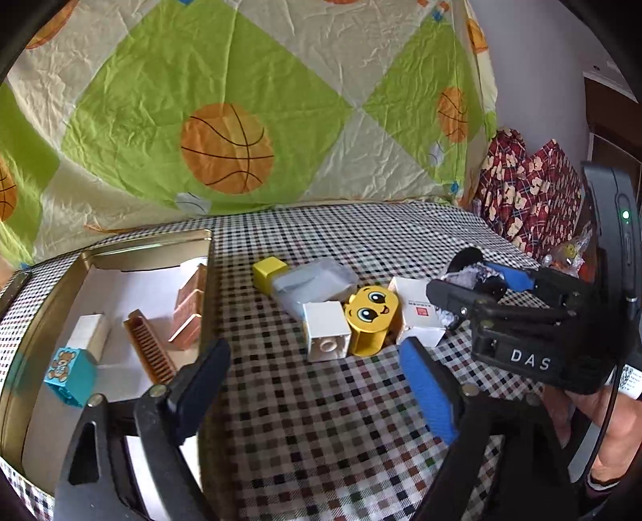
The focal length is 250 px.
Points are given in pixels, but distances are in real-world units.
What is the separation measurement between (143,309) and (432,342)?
0.938 feet

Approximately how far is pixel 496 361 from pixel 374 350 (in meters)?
0.117

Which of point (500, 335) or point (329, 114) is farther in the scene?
point (329, 114)

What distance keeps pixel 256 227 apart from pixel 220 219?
3.29 inches

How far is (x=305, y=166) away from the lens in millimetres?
411

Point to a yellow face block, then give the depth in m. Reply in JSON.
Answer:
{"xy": [371, 321], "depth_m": 0.186}

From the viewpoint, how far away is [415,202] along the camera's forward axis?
0.550 m

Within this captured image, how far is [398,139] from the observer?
0.450 m

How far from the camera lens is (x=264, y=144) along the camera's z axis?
1.177 feet

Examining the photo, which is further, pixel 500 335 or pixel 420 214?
pixel 420 214

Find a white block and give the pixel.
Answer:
(88,329)

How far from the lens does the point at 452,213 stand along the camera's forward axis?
1.666ft

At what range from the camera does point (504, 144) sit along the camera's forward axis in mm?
582

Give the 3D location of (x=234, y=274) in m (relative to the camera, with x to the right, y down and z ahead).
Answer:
(-0.095, 0.001, 0.282)

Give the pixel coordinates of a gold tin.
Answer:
(209, 281)

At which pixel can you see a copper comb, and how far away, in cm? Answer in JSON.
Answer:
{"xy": [151, 357], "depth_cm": 15.1}

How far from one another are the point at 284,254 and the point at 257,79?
28.8cm

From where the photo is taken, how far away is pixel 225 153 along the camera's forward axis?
340mm

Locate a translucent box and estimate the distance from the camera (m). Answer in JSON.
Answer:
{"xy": [317, 281], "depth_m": 0.250}

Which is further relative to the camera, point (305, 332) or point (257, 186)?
point (257, 186)

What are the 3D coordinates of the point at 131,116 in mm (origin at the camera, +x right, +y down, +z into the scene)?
(-277, -238, 234)

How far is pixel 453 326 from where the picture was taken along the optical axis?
0.152m

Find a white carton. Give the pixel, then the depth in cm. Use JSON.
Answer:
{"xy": [417, 313], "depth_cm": 20.4}
